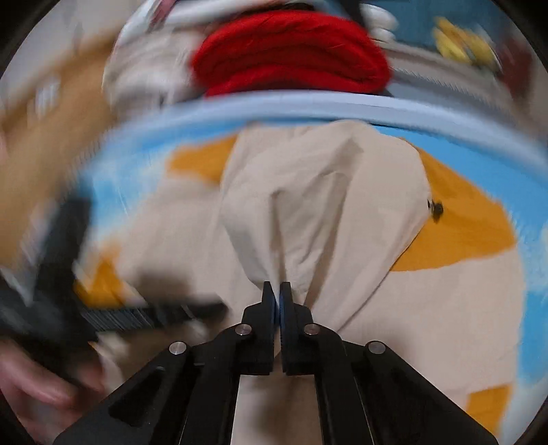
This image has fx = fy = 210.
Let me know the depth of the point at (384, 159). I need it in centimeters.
The point at (384, 159) lies at roughly 23.4 cm from the camera.
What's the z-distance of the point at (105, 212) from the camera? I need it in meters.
The point at (105, 212) appears at a camera distance of 0.371 m.
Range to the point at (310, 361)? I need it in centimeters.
In this image, the depth of the point at (310, 361) is roughly 6.7 cm.
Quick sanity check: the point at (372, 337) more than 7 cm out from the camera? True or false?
true
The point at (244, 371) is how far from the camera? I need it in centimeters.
Seen from the camera, the point at (244, 371) lies at a depth of 6.9 cm.
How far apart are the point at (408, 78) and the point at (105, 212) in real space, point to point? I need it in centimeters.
The distance separating the point at (408, 78) and the point at (105, 212) is roughly 110.1 cm.
